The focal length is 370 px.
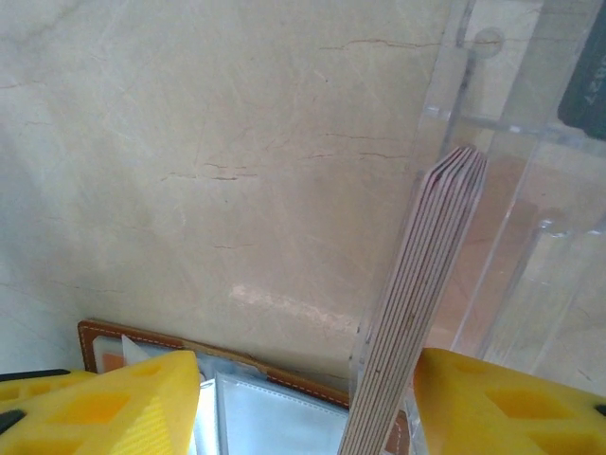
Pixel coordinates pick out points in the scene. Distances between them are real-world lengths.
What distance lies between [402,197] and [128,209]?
10.9cm

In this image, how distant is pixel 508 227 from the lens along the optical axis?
0.11m

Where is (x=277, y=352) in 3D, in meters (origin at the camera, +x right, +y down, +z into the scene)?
(-0.009, 0.051, 0.154)

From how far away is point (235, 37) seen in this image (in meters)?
0.12

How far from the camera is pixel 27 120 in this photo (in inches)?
6.00

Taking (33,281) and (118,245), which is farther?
(33,281)

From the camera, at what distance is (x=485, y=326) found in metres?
0.12

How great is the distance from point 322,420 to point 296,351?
0.03m

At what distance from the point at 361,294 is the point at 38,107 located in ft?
0.48

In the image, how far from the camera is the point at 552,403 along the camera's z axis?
65mm

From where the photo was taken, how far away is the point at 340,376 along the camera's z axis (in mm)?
148

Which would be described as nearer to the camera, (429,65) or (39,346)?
(429,65)

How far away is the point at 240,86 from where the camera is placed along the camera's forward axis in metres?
0.12

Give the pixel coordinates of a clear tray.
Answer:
(530, 246)

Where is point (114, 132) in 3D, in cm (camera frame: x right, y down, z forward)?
(-7.1, -3.7, 14.2)

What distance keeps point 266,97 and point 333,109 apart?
0.02m

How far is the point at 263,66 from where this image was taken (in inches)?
4.63

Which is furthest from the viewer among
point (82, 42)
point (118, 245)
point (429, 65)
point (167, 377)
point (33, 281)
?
point (33, 281)
